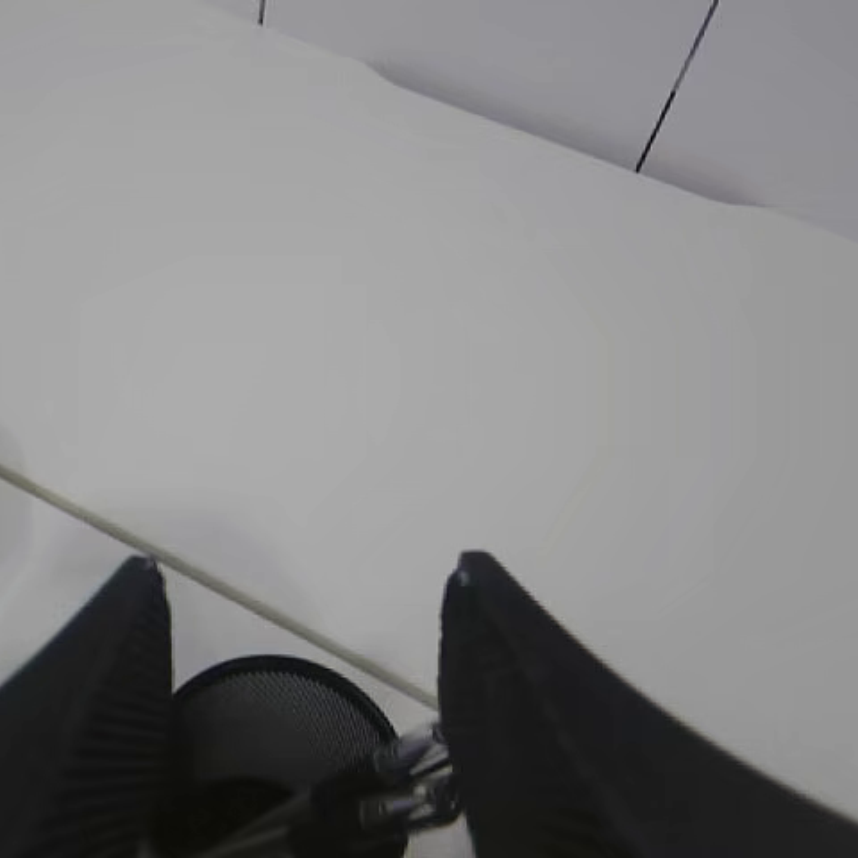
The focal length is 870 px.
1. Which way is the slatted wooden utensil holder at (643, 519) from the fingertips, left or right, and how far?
not in frame
